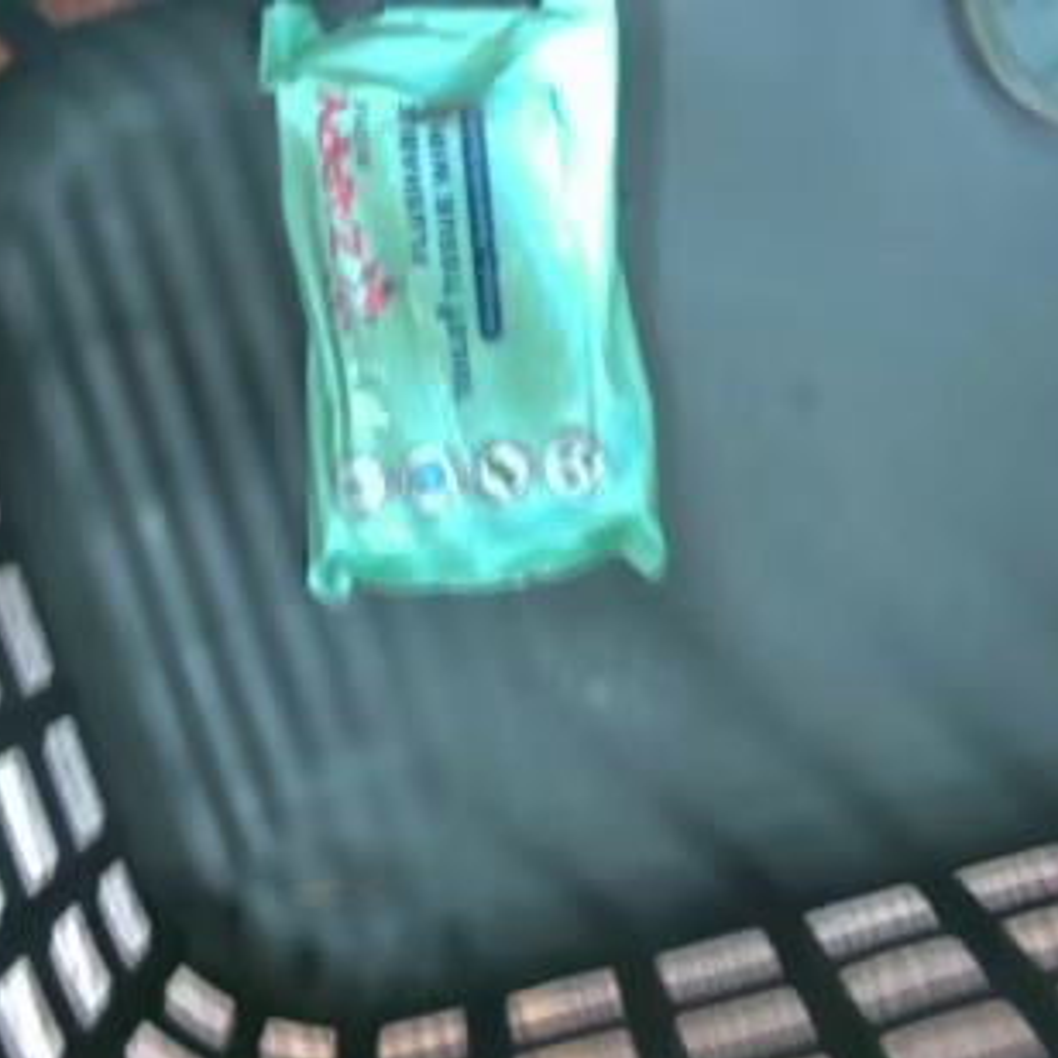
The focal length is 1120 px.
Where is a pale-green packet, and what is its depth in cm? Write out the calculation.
Pixel: (444, 104)
Opposite edges: (307, 303), (618, 274)
Size in pixels = sqrt((618 - 307)**2 + (303 - 274)**2) = 312 px
Real size ~ 6.7 cm
Distance from the camera = focal length * real size / size in pixels = 1120 * 6.7 / 312 = 24.1 cm
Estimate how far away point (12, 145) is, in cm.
24.3
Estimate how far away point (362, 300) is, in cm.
23.7
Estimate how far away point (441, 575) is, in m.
0.251
